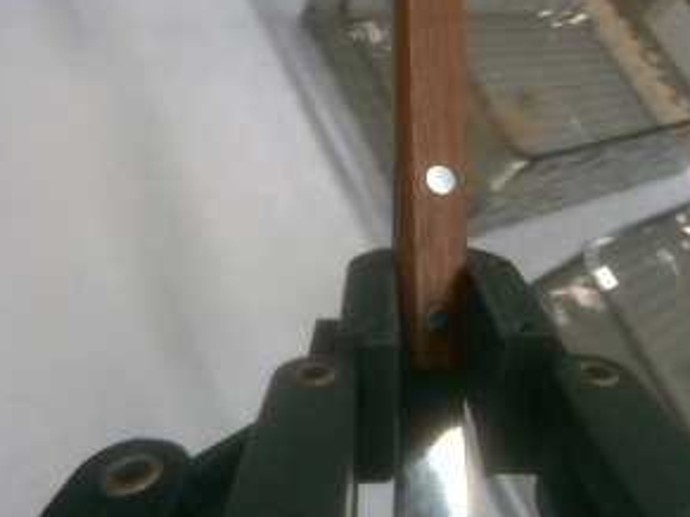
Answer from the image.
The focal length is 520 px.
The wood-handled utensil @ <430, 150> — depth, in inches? ~3.7 in.
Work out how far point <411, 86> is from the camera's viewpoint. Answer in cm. ~9.5 cm.
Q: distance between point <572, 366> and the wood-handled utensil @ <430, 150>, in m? ~0.046 m.
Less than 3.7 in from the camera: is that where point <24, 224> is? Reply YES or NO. NO.
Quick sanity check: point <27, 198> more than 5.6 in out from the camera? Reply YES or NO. YES.
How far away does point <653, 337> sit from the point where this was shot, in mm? ~268 mm.
